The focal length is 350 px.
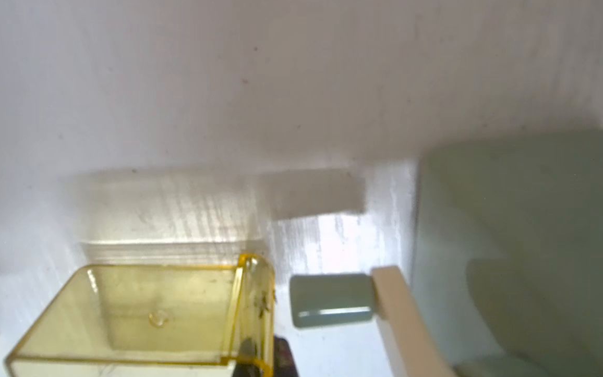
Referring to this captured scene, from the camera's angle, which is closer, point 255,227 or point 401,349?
point 401,349

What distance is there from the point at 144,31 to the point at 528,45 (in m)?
0.092

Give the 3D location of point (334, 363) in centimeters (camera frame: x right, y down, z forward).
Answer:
(1.1, 5.7, 13.0)

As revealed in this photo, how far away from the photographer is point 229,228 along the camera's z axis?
0.334 ft

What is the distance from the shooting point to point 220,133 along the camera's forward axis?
0.089 meters

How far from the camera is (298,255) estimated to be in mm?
108

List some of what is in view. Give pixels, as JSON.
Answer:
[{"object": "transparent yellow plastic tray", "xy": [135, 345]}, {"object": "grey-green pencil sharpener", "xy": [596, 247]}]

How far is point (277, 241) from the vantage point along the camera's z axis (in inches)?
4.16

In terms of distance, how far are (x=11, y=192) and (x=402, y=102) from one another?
0.354ft

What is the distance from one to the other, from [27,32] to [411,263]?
0.118 meters

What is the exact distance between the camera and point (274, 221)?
103 mm

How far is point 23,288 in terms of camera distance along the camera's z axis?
0.335 ft

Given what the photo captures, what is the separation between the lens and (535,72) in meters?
0.093

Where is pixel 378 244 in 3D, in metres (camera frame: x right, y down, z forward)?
(0.022, 0.015, 0.110)

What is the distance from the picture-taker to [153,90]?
0.269 feet

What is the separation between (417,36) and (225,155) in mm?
55

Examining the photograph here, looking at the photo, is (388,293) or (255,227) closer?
(388,293)
